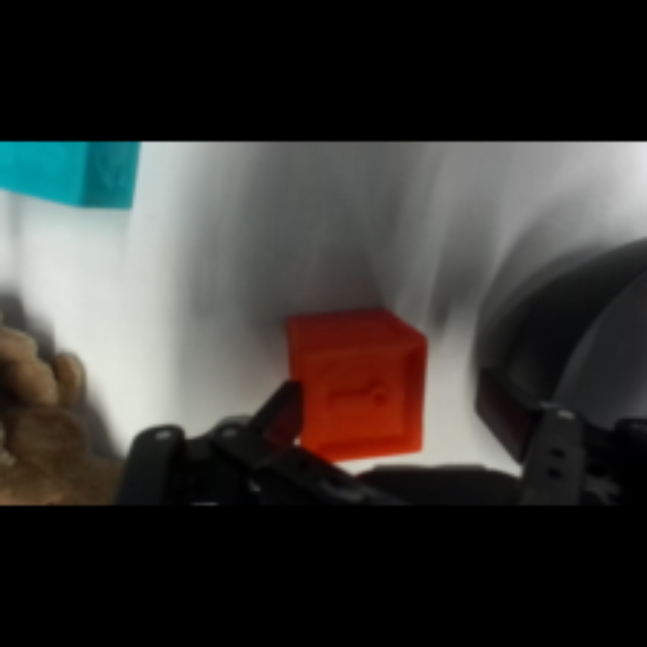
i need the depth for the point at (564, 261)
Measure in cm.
20.5 centimeters
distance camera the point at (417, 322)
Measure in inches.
7.9 inches
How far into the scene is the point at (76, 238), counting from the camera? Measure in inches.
6.4 inches
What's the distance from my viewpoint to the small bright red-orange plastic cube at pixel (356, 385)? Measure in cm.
15.0 centimeters
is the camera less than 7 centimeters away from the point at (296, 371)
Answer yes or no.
No
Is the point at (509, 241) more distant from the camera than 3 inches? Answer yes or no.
Yes
